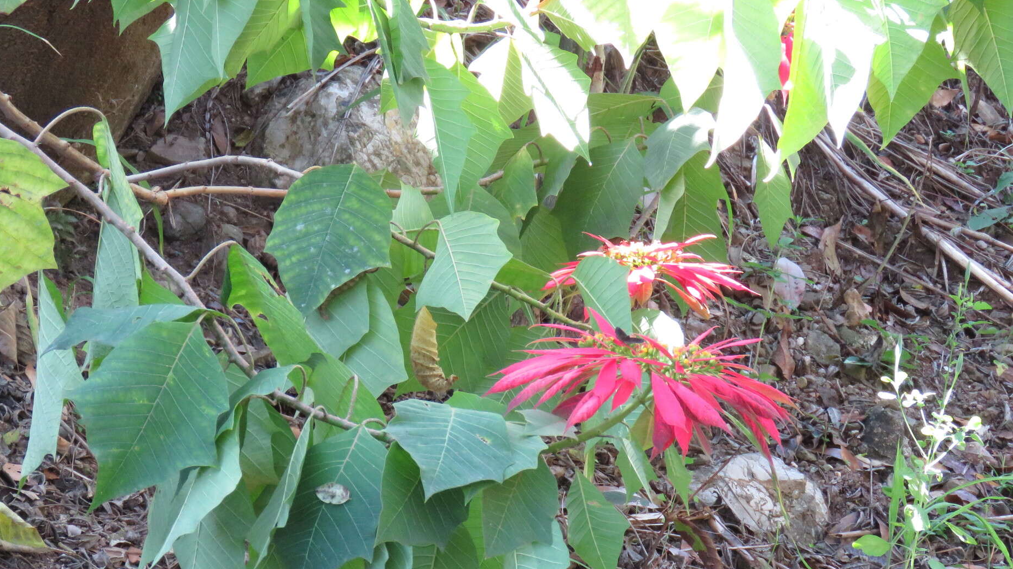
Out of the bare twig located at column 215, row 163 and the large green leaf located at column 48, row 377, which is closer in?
large green leaf
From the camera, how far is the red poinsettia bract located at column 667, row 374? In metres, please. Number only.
1.057
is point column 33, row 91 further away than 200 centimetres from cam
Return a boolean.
False
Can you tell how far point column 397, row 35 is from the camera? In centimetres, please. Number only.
105.7
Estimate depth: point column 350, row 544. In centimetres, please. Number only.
96.9
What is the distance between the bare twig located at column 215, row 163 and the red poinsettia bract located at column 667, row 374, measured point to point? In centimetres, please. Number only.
56.5
